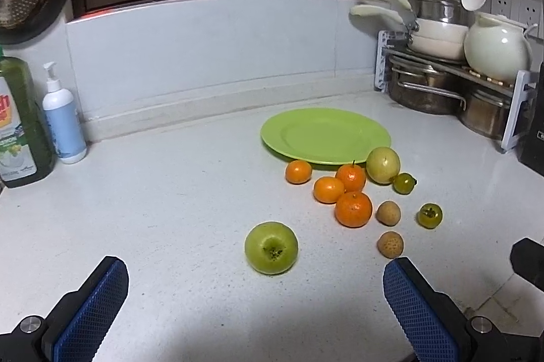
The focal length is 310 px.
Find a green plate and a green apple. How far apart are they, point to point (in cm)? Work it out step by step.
Green plate: at (328, 136), depth: about 53.1 cm
Green apple: at (272, 246), depth: about 27.1 cm
Gap across the image: about 16.9 cm
Depth gap = 53.1 - 27.1 = 26.0 cm
Total distance = sqrt(gap across the image^2 + depth gap^2) = sqrt(16.9^2 + 26.0^2) = 31.0 cm
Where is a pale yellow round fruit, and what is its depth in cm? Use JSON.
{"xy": [384, 162], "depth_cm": 38.7}
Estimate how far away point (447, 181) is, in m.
0.407
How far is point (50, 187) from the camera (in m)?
0.428
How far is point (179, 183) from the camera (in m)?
0.430
